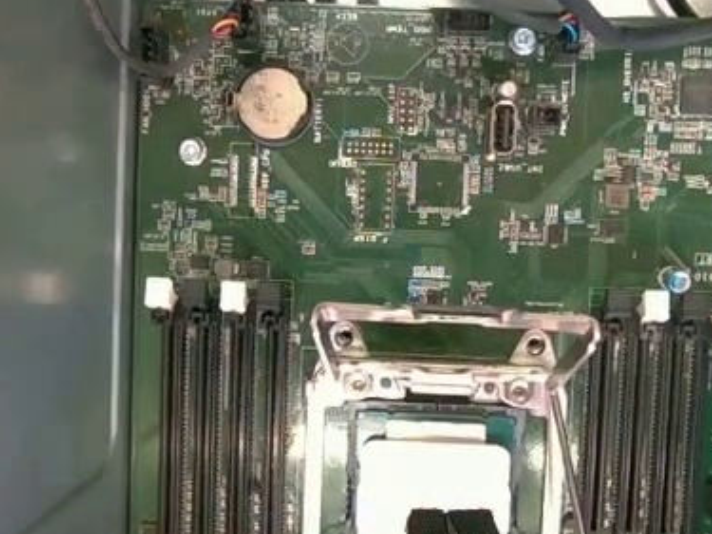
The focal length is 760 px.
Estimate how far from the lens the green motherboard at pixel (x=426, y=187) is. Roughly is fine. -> 22 cm
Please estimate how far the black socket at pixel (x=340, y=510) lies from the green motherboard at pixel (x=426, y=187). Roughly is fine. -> 10 cm
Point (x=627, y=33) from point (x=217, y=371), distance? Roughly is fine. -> 15 cm
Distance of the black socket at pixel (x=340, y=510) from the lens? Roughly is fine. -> 23 cm
